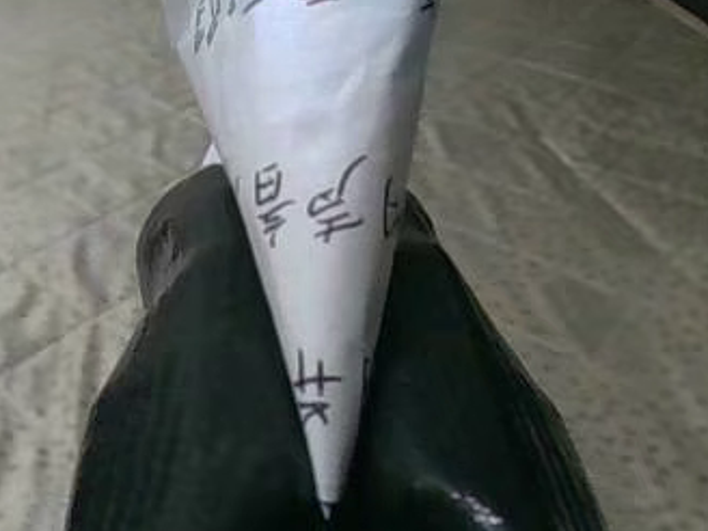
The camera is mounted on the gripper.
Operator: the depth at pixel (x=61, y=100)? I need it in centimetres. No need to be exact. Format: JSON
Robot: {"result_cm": 91}
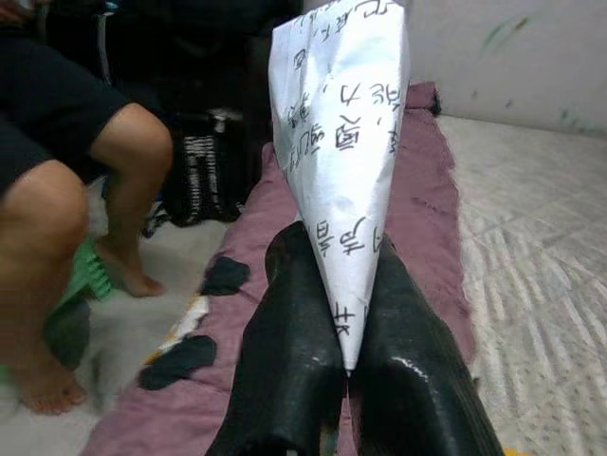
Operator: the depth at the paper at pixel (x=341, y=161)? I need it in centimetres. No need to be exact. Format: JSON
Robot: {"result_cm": 7}
